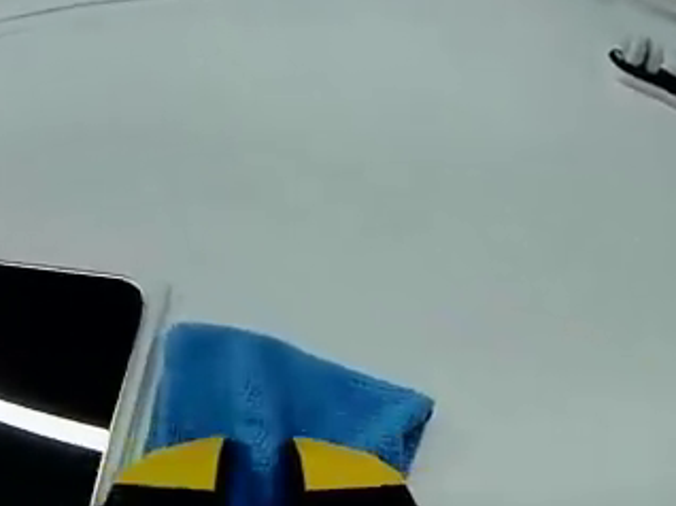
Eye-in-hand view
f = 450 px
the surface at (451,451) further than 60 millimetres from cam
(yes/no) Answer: yes
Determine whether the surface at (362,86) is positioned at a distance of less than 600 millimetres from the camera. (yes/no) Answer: yes
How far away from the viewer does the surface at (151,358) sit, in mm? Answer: about 141 millimetres
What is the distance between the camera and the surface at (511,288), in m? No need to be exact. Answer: about 0.18 metres
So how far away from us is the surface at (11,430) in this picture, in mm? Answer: about 113 millimetres
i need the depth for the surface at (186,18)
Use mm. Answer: about 339 millimetres
